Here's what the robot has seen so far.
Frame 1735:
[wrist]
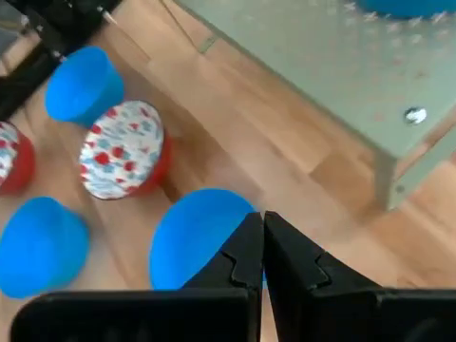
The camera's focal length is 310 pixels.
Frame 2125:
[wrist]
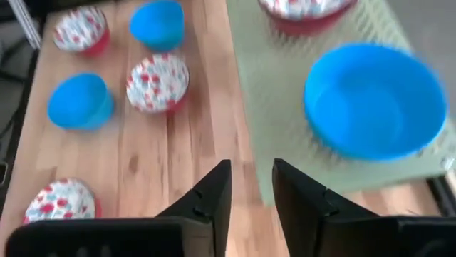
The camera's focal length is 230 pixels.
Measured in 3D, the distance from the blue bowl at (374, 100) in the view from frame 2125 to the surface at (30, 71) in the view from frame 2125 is 707 mm.
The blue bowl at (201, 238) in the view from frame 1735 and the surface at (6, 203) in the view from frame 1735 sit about 369 mm from each other.
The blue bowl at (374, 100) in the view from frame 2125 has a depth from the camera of 247 mm.
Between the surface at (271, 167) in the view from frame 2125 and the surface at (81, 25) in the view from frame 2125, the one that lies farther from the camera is the surface at (81, 25) in the view from frame 2125.
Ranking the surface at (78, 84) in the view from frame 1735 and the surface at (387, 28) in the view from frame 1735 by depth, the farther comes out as the surface at (78, 84) in the view from frame 1735.
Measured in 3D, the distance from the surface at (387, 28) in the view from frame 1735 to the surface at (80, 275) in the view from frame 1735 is 407 mm.
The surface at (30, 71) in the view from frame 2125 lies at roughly 543 mm from the camera.
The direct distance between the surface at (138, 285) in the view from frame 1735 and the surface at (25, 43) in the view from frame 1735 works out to 575 mm.
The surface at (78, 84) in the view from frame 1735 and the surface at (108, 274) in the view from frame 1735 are 298 mm apart.
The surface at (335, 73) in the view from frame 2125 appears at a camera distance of 253 mm.
